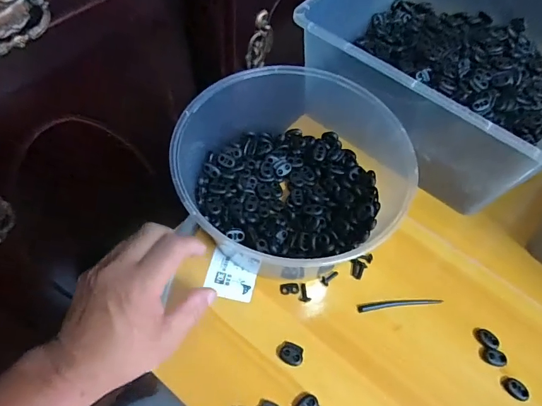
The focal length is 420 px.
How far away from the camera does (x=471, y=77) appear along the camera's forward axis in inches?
19.02

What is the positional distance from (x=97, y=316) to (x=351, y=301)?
0.785 feet

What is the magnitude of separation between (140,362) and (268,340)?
125mm

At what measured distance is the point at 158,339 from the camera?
0.325m

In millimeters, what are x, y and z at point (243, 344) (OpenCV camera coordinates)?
(-26, 134, 395)

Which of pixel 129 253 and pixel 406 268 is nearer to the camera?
pixel 129 253

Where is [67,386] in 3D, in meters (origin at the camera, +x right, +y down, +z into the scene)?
(-0.145, 0.132, 0.299)

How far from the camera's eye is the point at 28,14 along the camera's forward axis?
1.007 feet

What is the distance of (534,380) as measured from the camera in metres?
0.385

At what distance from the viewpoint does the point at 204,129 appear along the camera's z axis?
1.417ft

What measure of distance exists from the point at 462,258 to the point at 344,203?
5.51 inches

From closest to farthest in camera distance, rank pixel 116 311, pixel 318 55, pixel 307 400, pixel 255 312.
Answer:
pixel 116 311
pixel 307 400
pixel 255 312
pixel 318 55

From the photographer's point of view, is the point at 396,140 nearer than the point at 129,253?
No

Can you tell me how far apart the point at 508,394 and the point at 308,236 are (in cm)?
23.5

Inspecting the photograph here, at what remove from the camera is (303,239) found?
0.427m

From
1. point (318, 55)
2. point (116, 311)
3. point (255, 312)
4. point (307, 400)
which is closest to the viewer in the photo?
point (116, 311)

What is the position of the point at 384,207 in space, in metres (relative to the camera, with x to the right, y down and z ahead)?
(0.118, 0.004, 0.429)

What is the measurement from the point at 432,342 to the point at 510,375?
7.6 cm

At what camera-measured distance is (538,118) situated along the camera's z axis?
0.476m

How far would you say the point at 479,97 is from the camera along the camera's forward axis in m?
0.467

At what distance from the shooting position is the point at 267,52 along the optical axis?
53.9 centimetres

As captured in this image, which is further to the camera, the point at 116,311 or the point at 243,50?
the point at 243,50

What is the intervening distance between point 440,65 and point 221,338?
407mm
